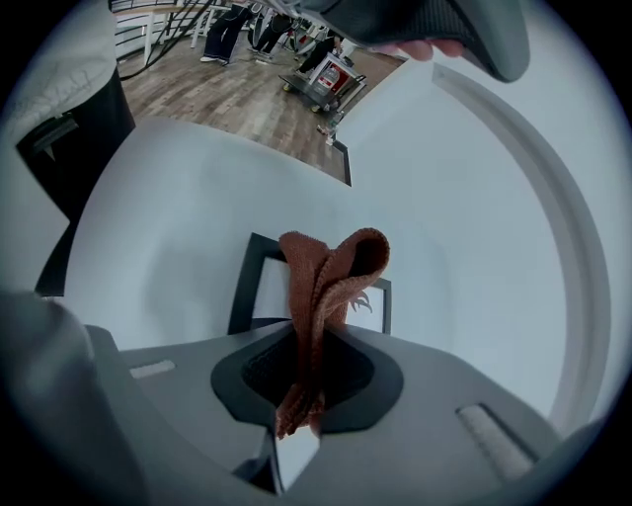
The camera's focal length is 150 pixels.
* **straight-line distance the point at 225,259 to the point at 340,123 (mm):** 2231
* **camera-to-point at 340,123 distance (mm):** 1578
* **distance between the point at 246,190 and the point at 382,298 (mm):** 214
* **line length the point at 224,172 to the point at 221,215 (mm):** 47
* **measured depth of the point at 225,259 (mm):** 106
